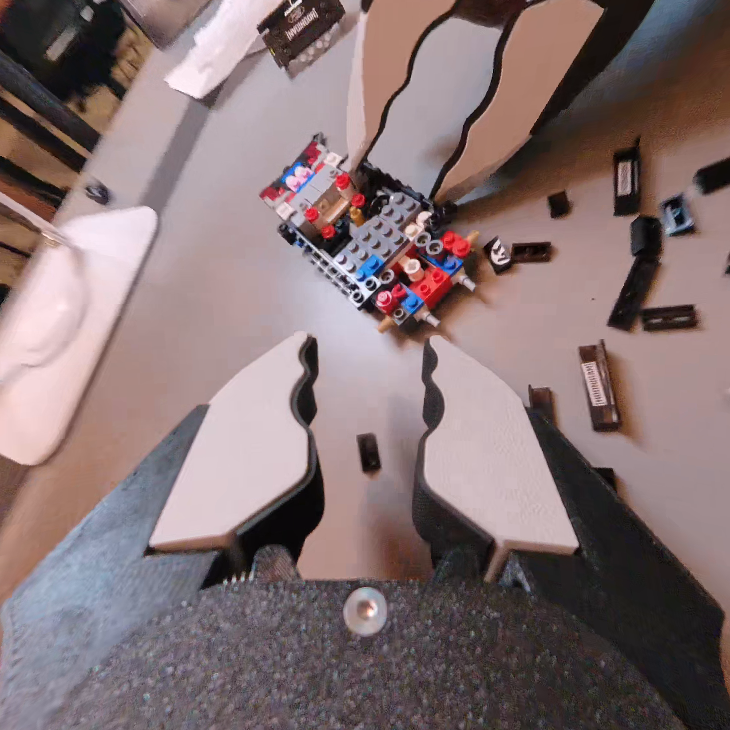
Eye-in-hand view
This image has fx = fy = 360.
what is distance of pixel (376, 151) to the camera
Answer: The depth is 22.8 cm.
Camera-wise, pixel (594, 157) or pixel (38, 64), which is closer?
Answer: Pretty sure it's pixel (594, 157).
Figure out whether pixel (653, 372) or pixel (283, 297) is nearer the camera.
Answer: The nearer one is pixel (653, 372).
Tell me how far into the scene pixel (434, 46) sits, measured from the camera.
Answer: Around 23.5 cm.
Depth to pixel (671, 21), please.
Answer: The depth is 16.8 cm.
Measure the straight-line distance from pixel (38, 64) to pixel (376, 151).
Answer: They're about 207.3 cm apart.
how far is pixel (671, 21) from pixel (434, 46) in real life
Answer: Estimated: 13.0 cm.
What distance is there between pixel (283, 297) and pixel (653, 372)?
Answer: approx 18.6 cm
